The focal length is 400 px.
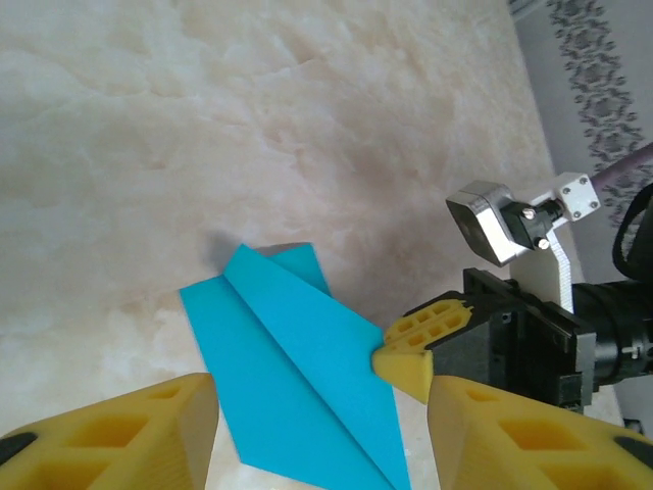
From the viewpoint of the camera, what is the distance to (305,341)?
0.224 meters

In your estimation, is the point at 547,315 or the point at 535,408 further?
the point at 547,315

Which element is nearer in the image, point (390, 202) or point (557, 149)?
point (390, 202)

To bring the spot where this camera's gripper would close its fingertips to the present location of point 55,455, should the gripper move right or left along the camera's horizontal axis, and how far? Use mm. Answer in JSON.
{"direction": "left", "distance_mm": 40}

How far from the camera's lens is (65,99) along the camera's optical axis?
192 millimetres

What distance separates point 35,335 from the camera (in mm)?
164

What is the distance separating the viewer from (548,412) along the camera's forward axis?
72 mm

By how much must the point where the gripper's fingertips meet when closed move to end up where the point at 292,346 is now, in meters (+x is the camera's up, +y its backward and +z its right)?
(-0.020, -0.129, -0.016)

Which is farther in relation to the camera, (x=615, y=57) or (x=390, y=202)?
(x=615, y=57)

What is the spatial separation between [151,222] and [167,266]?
25 millimetres

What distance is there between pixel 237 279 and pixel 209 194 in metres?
0.053

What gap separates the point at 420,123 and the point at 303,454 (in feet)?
1.036

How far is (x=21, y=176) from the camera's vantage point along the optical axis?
6.83 inches

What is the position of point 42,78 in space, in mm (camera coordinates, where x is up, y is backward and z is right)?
(80, -187, -131)

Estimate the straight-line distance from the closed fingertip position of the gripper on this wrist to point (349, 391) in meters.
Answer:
0.150

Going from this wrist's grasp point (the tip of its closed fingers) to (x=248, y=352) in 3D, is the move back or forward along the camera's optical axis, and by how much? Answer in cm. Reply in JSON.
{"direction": "forward", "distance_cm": 12.6}

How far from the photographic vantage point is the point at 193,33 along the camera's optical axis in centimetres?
24.7

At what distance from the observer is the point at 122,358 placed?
0.183m

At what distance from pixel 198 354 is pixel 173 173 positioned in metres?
0.098

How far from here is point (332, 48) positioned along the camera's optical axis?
0.333 meters

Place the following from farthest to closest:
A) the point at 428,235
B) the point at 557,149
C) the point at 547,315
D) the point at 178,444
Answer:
the point at 557,149
the point at 428,235
the point at 547,315
the point at 178,444

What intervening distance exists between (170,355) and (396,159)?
250 mm

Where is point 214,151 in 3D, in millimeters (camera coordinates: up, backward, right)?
(58, -239, -63)

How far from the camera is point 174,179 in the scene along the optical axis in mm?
219

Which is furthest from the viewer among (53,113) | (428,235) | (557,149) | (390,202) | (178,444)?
(557,149)

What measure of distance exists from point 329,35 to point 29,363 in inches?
12.22

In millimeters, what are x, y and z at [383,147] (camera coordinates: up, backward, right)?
(87, -348, 55)
